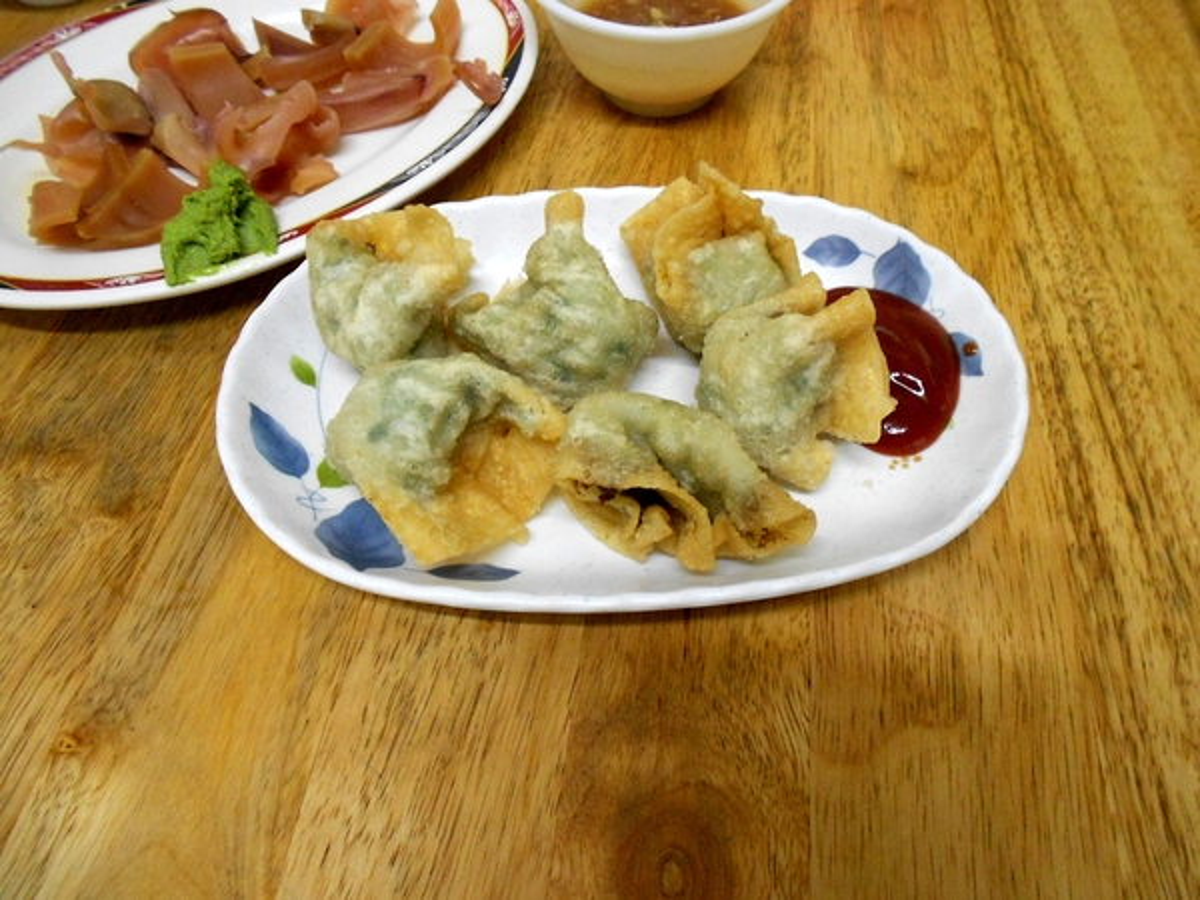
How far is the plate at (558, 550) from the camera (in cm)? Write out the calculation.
Endpoints: (217, 399), (1027, 399)
Physical span ≈ 26.5 cm
Apparent span = 1027 - 217 = 810 px
Focal length ≈ 900 px
Distance from the camera = focal length * physical span / apparent span = 900 * 26.5 / 810 = 29.4 cm
